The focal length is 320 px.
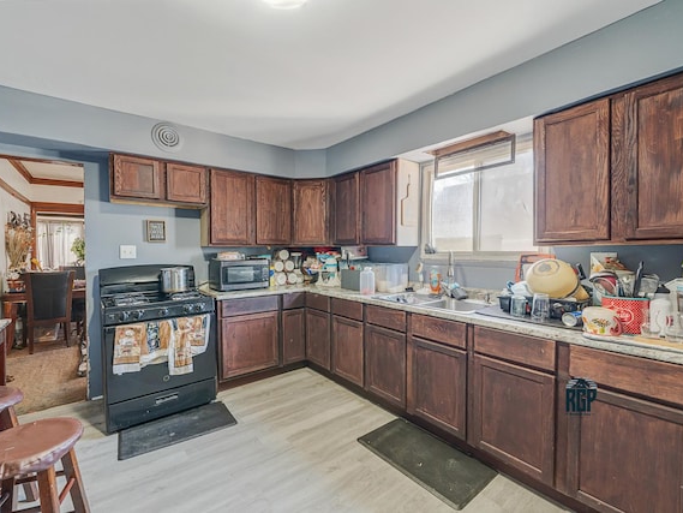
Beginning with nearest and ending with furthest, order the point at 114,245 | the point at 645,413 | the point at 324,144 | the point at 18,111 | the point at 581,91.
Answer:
the point at 645,413, the point at 581,91, the point at 18,111, the point at 114,245, the point at 324,144

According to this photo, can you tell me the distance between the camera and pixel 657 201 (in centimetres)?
160

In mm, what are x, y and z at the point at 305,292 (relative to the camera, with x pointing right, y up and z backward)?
(-391, -381, -3381)

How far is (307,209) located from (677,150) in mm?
2894

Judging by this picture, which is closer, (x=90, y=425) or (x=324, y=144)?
(x=90, y=425)

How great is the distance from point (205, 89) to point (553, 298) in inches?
106

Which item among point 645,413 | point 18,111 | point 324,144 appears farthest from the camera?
point 324,144

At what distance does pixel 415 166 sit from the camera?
123 inches

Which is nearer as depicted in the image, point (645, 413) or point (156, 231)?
point (645, 413)

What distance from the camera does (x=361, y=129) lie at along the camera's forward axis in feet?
10.3

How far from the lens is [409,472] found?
190 cm

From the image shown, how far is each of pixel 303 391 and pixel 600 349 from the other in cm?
227

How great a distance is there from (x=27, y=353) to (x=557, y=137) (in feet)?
19.2

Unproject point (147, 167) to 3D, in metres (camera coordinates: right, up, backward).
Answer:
(-1.73, 0.79, -2.78)

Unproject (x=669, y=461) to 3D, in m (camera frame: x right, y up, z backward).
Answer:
(1.34, -0.84, -1.36)

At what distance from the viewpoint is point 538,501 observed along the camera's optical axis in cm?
172

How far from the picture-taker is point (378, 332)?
8.66 feet

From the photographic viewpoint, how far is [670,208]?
1.56 m

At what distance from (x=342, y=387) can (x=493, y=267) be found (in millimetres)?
1734

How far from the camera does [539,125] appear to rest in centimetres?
200

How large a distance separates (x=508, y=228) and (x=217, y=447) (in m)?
2.65

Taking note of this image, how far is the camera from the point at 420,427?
2385 mm

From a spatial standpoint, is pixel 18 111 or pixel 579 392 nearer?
pixel 579 392
